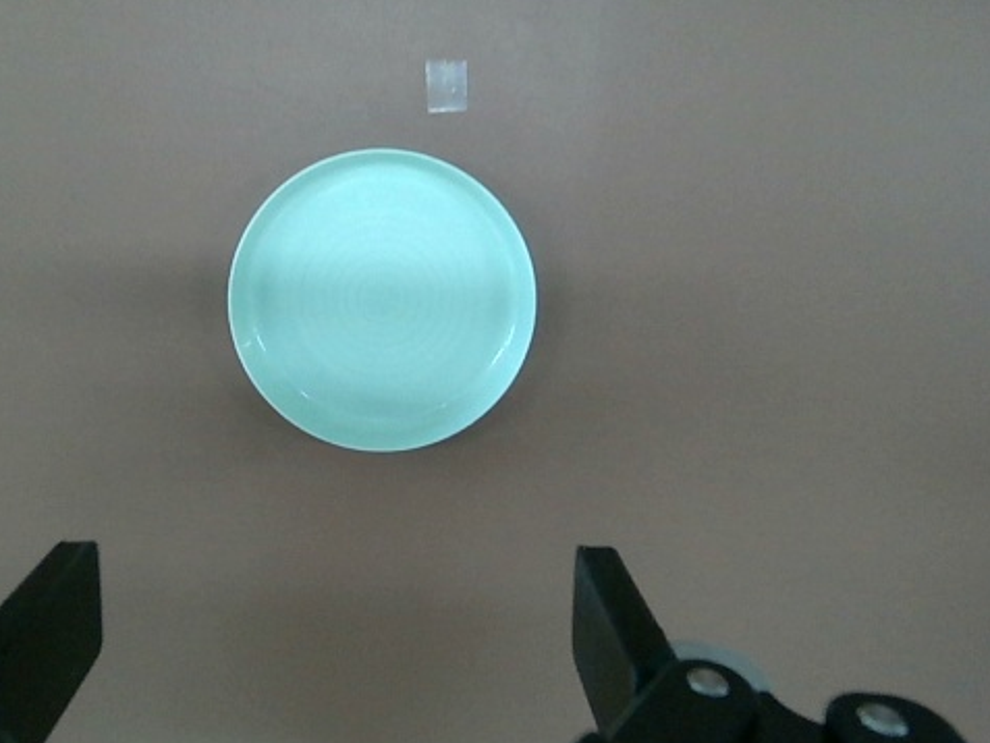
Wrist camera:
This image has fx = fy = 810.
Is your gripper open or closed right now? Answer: It is open.
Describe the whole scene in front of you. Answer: A round, pale turquoise plate sits on a plain brownish surface, with a small pale, shiny rectangle just beyond it. The black fingers of my gripper show at the bottom of the view, and part of a pale rounded shape peeks out from behind the right one.
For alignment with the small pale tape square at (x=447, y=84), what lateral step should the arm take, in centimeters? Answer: 4.4 centimetres right
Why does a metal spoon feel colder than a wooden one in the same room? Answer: Metal conducts heat away from your hand faster than wood does.
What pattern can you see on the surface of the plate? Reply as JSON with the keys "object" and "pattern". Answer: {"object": "plate", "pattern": "faint concentric rings"}
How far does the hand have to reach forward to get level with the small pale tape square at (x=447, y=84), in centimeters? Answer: 33.0 centimetres
